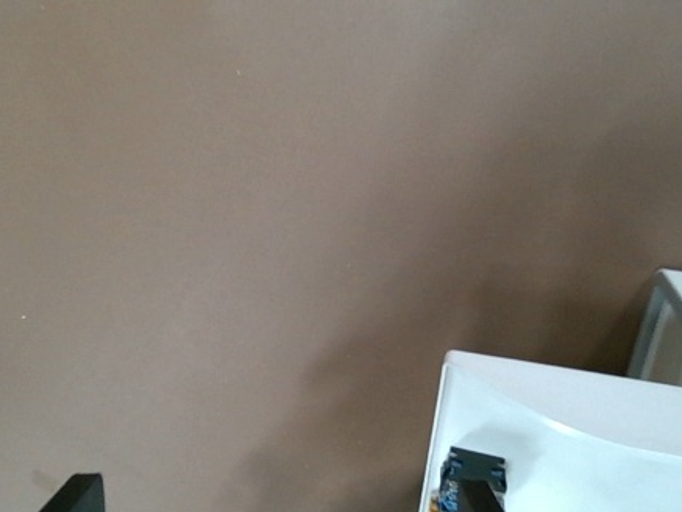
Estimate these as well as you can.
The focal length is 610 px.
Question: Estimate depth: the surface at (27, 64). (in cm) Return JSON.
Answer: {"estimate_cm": 45.9}

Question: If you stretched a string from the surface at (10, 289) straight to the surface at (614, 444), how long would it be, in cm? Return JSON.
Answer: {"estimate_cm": 51.7}

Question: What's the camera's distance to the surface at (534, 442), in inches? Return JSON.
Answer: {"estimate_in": 12.8}

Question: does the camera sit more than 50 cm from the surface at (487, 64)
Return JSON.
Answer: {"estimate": false}

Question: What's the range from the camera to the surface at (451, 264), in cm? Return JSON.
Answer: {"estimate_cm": 46.2}

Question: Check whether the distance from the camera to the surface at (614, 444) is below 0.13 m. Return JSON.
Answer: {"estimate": false}

